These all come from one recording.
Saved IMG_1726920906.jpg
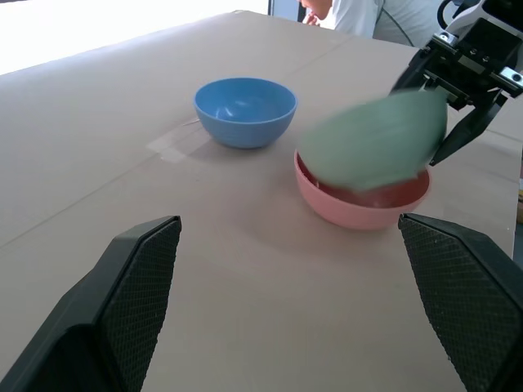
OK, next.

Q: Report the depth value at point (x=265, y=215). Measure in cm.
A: 32.4 cm
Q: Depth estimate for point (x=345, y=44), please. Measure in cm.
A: 76.0 cm
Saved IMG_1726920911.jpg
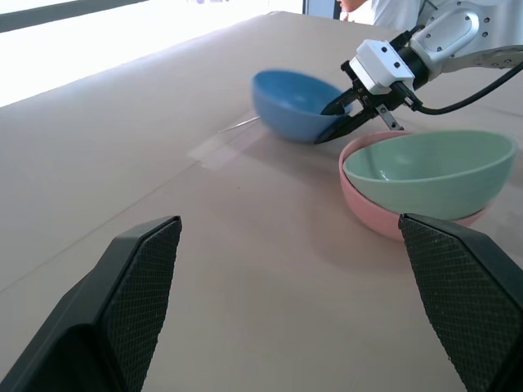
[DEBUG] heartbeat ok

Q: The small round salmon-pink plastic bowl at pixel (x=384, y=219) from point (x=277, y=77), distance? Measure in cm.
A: 24.9 cm
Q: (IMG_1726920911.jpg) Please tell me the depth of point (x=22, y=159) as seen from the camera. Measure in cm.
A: 42.8 cm
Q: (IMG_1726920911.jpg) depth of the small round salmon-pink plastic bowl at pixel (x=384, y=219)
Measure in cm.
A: 26.7 cm
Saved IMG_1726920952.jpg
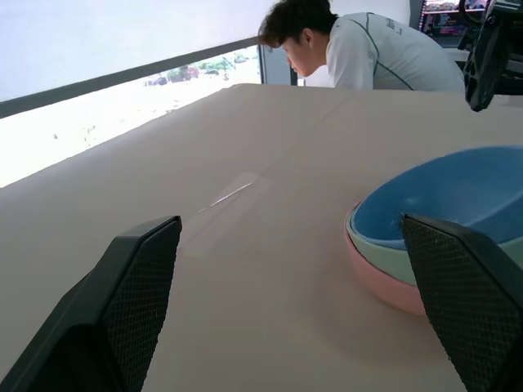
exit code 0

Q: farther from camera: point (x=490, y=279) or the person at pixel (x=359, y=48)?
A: the person at pixel (x=359, y=48)
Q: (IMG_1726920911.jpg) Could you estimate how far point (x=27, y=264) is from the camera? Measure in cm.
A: 29.5 cm
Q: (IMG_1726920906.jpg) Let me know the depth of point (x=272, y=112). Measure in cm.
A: 44.4 cm
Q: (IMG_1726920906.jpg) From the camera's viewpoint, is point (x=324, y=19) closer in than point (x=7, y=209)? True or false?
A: false
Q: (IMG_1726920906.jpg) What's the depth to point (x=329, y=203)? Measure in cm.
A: 27.8 cm
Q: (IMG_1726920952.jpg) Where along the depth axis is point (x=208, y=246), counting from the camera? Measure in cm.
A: 34.8 cm
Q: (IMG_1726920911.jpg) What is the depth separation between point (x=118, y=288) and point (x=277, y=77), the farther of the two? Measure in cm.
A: 35.9 cm
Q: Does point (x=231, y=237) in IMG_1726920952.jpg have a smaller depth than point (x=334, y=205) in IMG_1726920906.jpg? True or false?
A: false
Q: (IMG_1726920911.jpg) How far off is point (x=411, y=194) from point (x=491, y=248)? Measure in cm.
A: 18.3 cm
